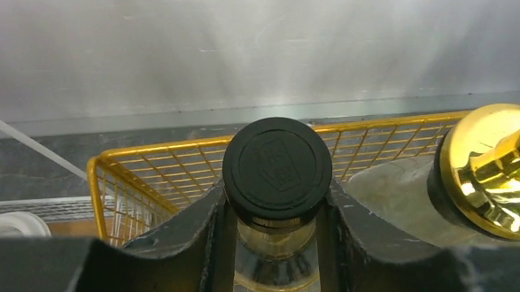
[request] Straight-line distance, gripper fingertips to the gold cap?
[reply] ~8.9 centimetres
